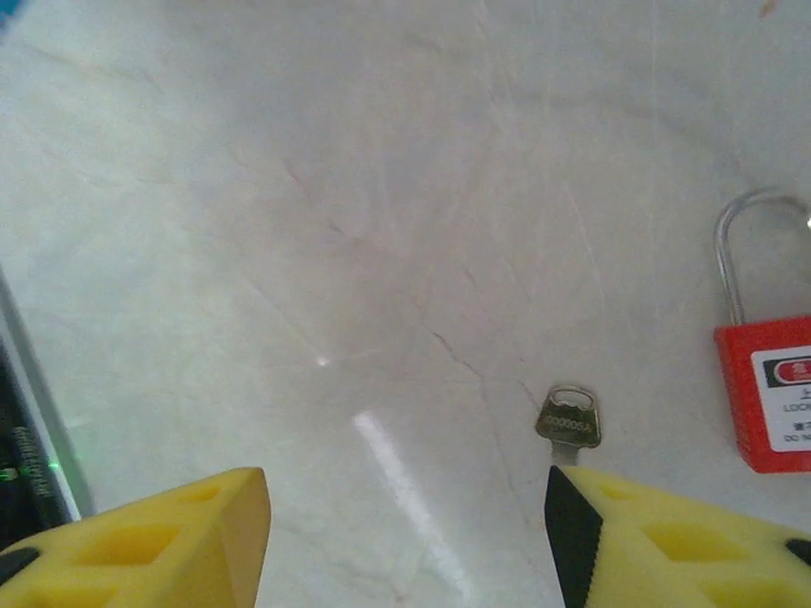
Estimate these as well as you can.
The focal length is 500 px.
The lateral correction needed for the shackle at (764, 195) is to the right.
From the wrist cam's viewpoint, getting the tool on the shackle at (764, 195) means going up.
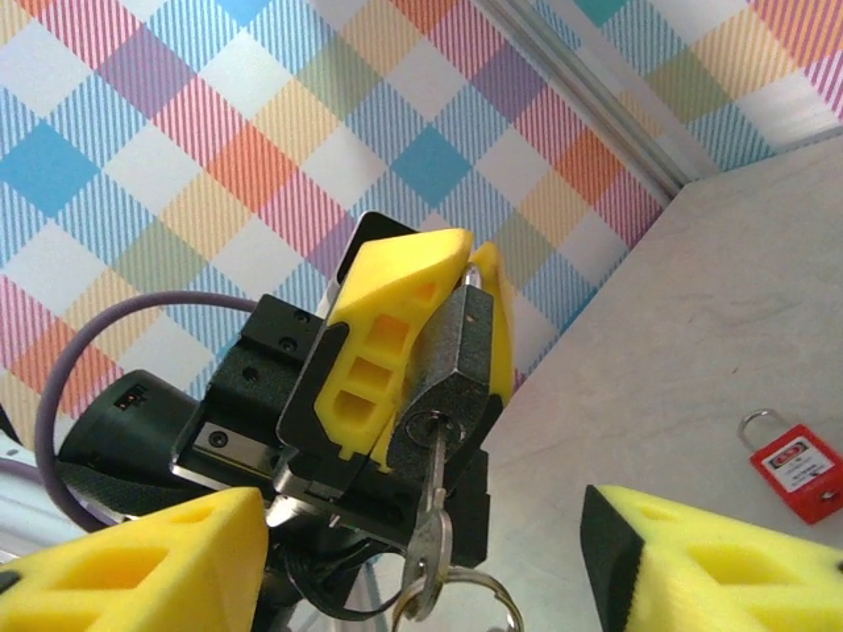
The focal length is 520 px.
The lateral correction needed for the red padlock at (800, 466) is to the right.
